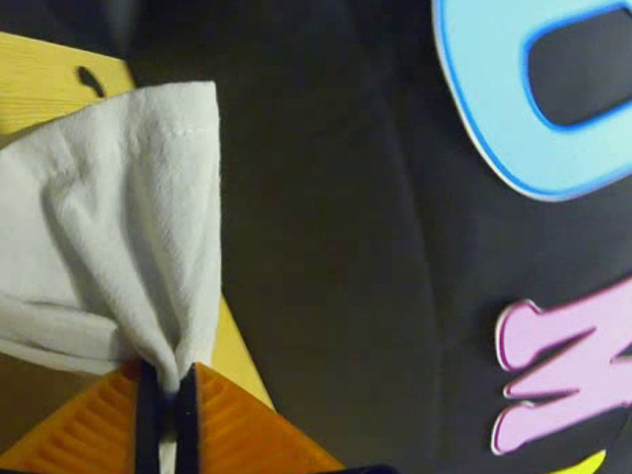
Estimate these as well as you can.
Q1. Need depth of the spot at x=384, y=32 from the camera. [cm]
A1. The camera is 35.9cm from the spot at x=384, y=32.

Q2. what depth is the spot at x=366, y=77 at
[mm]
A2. It's about 389mm away.

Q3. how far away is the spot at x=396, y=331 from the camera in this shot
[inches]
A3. Depth: 20.0in.

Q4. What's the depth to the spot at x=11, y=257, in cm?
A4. 10.0cm from the camera.

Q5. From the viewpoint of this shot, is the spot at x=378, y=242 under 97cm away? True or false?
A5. True.

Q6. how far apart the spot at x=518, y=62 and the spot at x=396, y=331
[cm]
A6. 34.7cm

